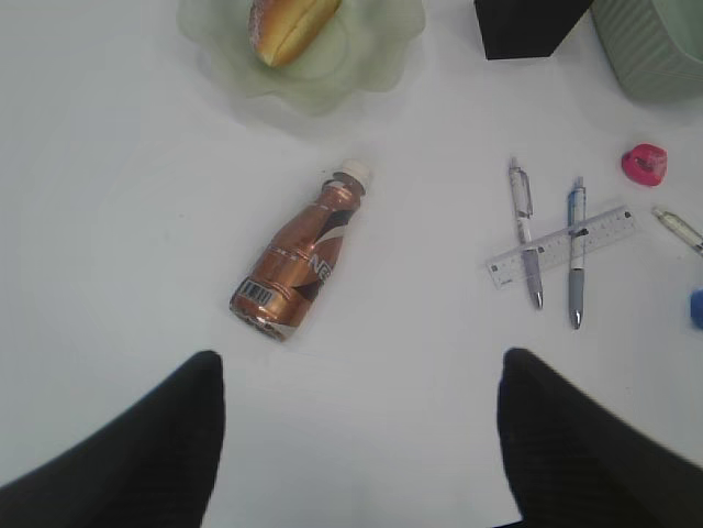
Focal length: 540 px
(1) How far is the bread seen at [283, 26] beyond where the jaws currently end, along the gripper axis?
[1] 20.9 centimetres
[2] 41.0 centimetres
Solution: [2]
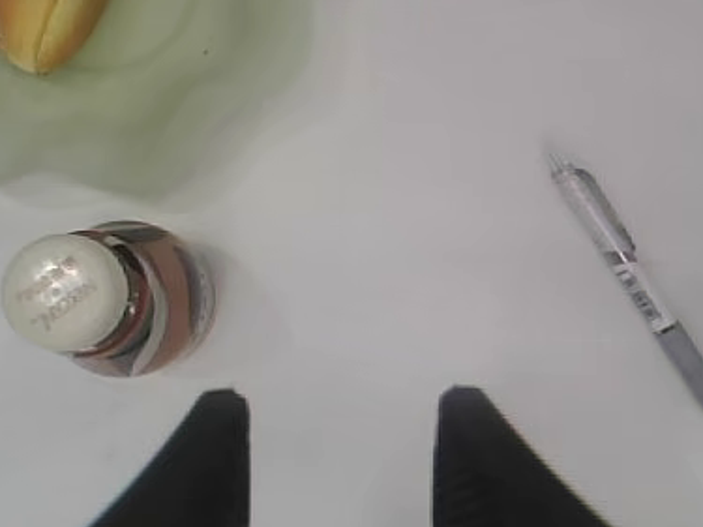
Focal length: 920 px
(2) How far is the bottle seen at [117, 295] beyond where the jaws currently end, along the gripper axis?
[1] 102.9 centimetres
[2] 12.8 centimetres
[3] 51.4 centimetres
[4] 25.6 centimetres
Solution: [2]
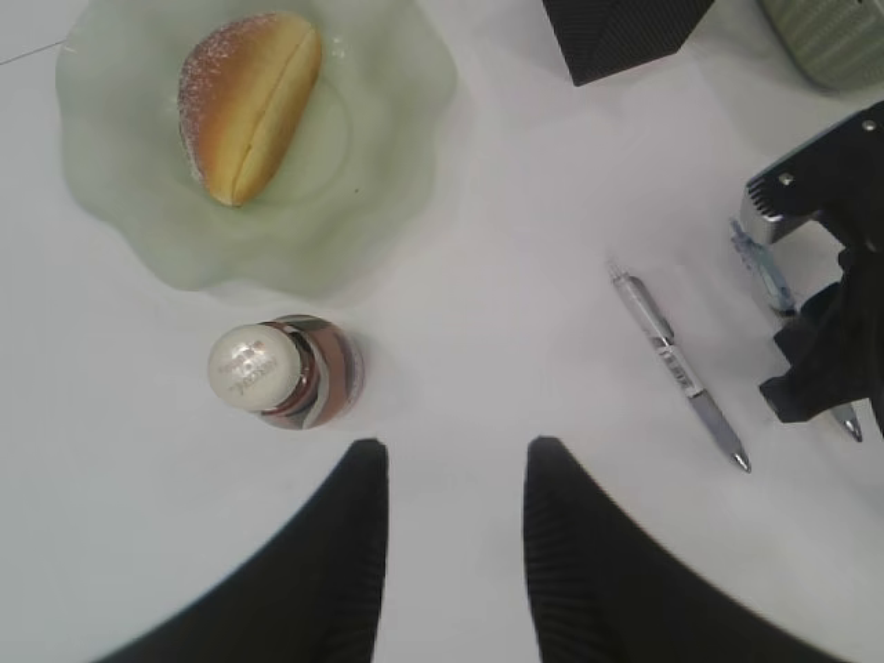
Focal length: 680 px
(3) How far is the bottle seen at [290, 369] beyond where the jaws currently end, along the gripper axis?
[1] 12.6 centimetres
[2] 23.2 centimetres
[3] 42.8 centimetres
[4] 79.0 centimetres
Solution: [1]
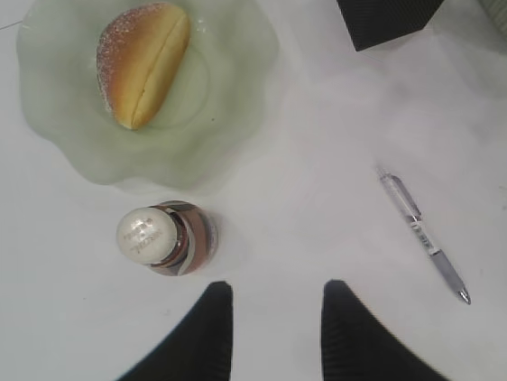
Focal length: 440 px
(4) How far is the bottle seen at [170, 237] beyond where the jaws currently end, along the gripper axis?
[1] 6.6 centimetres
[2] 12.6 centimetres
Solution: [2]
